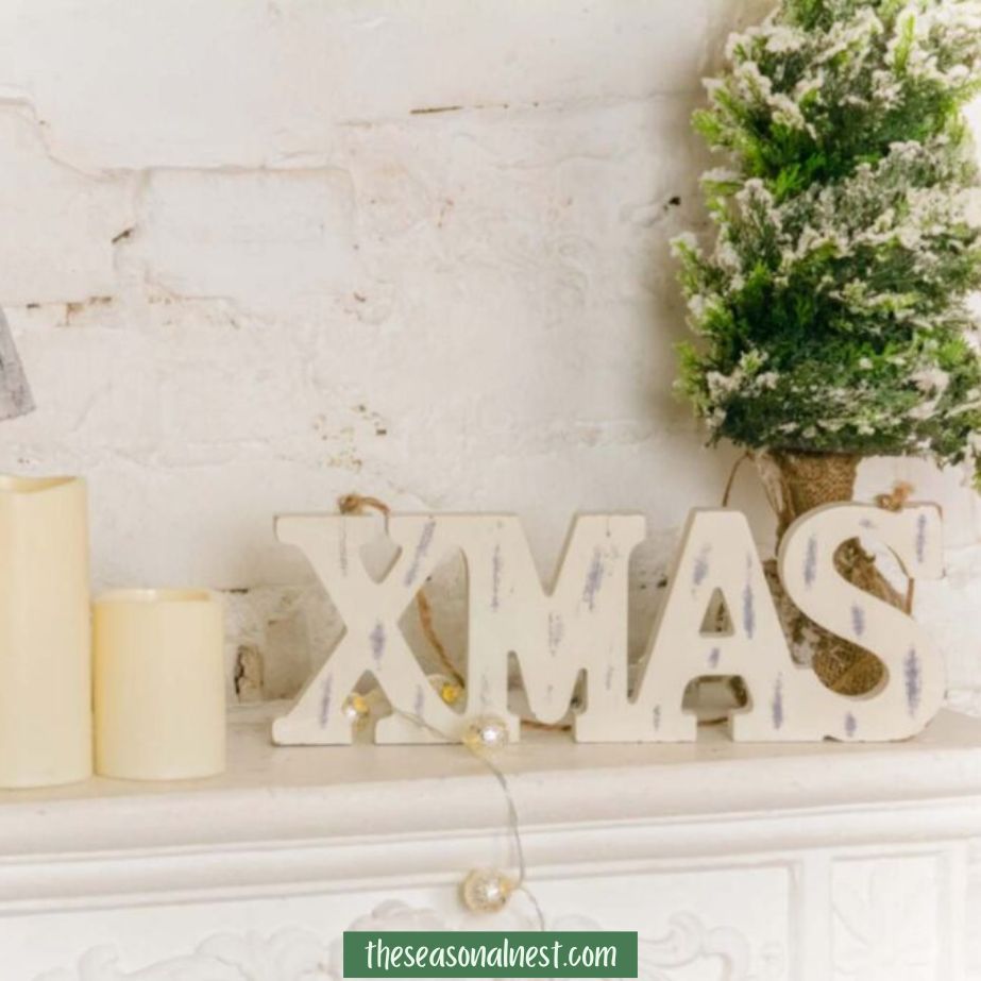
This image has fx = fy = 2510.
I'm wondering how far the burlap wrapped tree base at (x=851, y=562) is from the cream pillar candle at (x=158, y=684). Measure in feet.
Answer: 1.4 ft
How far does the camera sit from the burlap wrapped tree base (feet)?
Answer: 5.0 ft
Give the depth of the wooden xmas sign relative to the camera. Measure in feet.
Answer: 4.7 ft
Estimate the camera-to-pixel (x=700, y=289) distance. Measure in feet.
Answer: 4.9 ft
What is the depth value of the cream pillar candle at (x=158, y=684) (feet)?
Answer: 4.5 ft
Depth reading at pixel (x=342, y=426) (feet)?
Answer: 5.2 ft
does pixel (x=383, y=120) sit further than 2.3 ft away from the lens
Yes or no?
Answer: Yes
